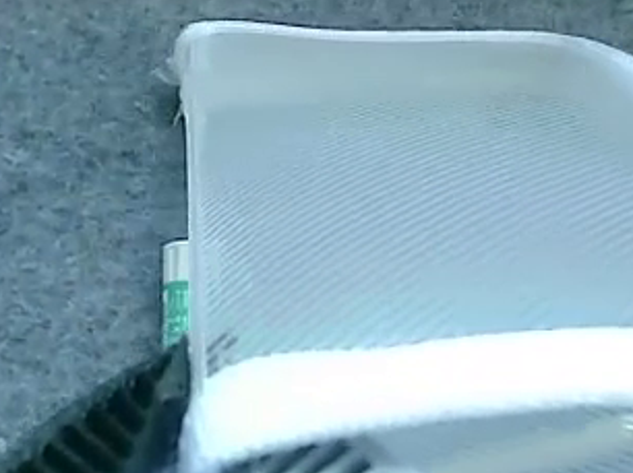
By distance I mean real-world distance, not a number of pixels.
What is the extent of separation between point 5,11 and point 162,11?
0.172 feet

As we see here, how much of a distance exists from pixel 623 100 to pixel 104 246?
0.164m

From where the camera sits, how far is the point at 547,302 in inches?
10.70

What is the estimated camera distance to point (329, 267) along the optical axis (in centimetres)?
27.2

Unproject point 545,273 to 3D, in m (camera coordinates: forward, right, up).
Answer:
(0.275, 0.065, -0.011)

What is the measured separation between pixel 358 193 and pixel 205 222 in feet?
0.152

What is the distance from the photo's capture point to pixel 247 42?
0.292 m

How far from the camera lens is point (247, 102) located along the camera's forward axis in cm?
29.1

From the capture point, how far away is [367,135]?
0.943 feet

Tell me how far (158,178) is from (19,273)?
5.2cm

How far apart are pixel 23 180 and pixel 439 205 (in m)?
0.129

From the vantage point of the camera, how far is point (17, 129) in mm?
292

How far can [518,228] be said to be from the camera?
28.0 centimetres

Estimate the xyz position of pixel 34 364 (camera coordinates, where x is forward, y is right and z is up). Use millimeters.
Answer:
(273, -84, -38)

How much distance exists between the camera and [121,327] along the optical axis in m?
0.278

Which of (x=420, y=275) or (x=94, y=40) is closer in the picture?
(x=420, y=275)

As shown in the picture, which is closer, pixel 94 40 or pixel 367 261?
pixel 367 261

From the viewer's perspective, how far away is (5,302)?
278 millimetres

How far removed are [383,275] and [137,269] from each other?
0.245ft

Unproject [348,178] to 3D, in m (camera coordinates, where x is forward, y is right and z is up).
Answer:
(0.281, 0.009, 0.017)
